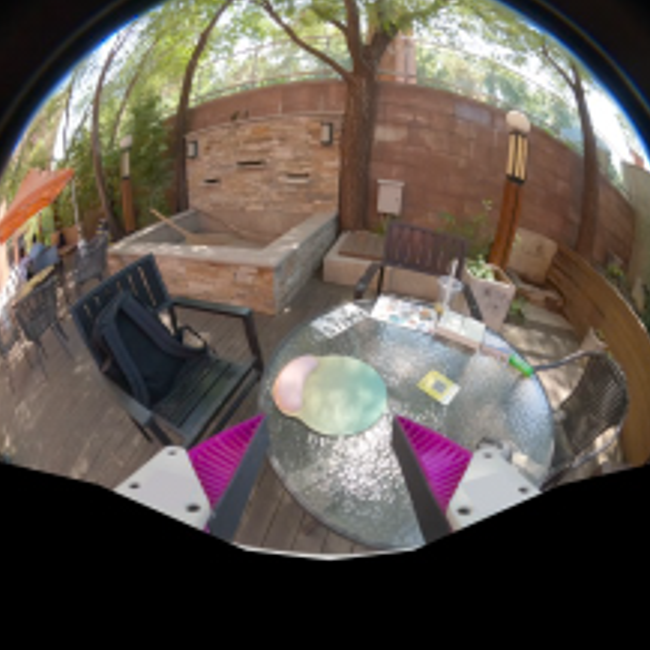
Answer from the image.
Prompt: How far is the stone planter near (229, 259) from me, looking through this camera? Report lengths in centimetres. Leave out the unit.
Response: 190.1

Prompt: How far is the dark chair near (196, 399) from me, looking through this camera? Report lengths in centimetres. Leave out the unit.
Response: 86.5

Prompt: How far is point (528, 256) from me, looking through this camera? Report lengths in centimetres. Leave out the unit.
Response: 269.4

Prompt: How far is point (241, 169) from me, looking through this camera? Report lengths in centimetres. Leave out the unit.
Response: 313.6

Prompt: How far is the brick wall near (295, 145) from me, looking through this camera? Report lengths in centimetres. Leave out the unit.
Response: 279.1

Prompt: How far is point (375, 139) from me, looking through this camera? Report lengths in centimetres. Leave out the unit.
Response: 268.7

